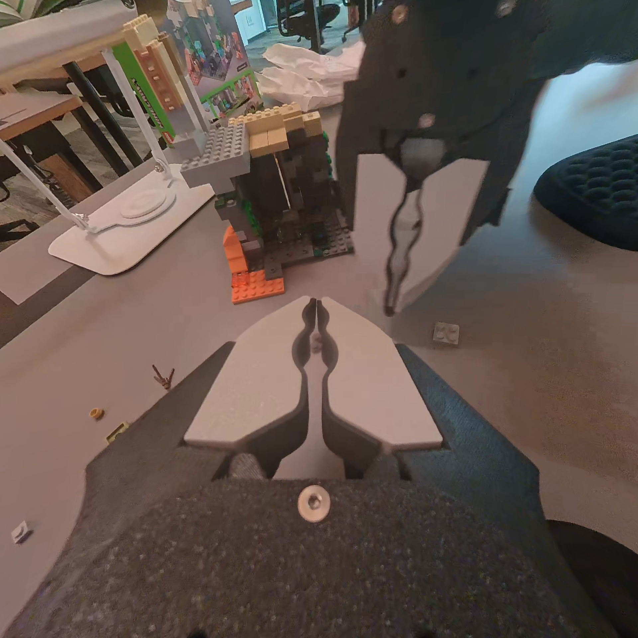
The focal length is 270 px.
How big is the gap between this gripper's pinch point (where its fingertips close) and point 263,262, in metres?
0.139

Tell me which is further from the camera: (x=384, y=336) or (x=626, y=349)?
(x=626, y=349)

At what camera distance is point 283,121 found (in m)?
0.218

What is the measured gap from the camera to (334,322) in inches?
4.18

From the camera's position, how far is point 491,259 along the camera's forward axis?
0.735ft

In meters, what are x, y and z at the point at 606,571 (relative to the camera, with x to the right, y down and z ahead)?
(0.112, 0.098, 0.105)

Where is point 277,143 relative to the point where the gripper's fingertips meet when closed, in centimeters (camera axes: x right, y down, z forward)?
(-3.2, -13.4, 7.4)

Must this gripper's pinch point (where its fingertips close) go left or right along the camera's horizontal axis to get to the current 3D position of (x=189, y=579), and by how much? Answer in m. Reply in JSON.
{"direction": "left", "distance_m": 0.018}

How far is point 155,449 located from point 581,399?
211mm

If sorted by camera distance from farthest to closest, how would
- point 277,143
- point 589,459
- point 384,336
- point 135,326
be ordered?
point 135,326 → point 277,143 → point 589,459 → point 384,336

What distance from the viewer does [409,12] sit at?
11.5 centimetres

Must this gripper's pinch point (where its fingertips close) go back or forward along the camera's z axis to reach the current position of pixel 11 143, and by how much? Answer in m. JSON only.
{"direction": "forward", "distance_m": 0.957}

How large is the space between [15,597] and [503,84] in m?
0.348

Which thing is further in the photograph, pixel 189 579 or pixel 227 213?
pixel 227 213

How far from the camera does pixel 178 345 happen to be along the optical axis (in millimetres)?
225

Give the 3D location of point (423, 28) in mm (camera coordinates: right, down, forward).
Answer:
(45, -125, 115)

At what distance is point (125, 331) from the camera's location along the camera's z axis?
24.5 centimetres

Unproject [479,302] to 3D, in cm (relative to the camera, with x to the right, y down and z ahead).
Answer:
(12.1, -1.3, 20.2)

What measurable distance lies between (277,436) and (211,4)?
64.5cm

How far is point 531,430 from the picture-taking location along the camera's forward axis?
150 mm

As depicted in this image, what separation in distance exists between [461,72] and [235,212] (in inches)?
6.25

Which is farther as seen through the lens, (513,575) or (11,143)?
(11,143)

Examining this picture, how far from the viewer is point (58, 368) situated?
0.231 m

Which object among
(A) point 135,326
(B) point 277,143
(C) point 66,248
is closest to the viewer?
(B) point 277,143

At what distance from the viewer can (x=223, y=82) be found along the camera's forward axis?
46.3 centimetres

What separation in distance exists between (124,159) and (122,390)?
116.09 inches

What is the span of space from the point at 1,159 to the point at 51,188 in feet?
1.606
